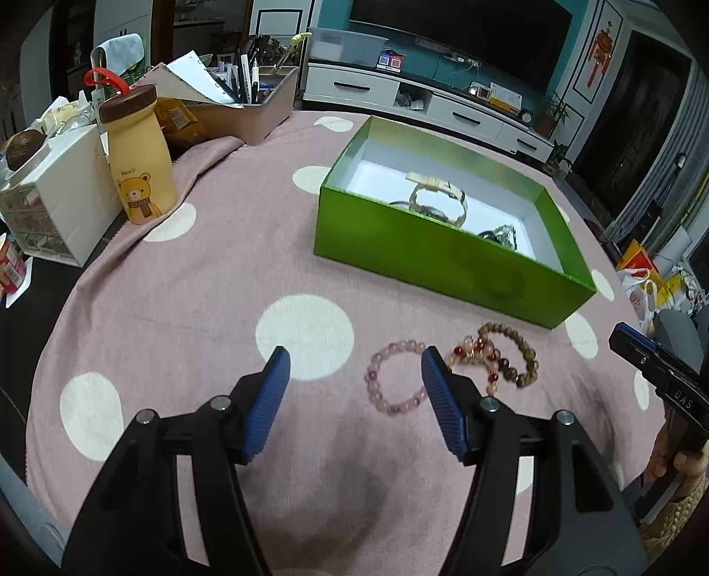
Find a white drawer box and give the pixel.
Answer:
(58,190)

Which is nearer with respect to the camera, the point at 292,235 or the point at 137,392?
the point at 137,392

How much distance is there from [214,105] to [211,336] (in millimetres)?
308

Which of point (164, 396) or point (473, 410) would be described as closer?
point (473, 410)

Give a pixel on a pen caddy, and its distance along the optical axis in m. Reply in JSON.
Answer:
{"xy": [258, 110], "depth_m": 0.311}

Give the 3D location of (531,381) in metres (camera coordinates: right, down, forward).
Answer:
(0.161, 0.091, 0.197)

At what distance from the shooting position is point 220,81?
25.1 cm

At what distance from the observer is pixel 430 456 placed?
0.154m

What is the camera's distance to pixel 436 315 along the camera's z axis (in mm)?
229

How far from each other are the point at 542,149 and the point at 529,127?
0.794 ft

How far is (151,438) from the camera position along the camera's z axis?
52 mm

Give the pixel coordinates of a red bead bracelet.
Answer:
(477,356)

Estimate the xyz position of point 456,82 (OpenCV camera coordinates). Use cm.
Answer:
(79.7, -155.6, 160.4)

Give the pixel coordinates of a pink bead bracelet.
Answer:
(394, 377)

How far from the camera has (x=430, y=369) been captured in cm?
10.7

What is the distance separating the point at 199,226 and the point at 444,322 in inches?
9.88

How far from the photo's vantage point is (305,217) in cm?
27.2

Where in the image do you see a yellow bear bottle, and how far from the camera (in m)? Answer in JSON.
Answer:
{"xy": [137, 155], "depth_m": 0.174}

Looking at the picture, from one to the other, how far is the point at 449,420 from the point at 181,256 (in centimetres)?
24.1

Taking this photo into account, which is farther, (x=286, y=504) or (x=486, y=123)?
(x=486, y=123)

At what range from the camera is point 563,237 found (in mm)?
259

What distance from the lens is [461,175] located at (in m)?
0.346

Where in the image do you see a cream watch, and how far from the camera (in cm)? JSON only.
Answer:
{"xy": [437, 186], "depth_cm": 25.3}
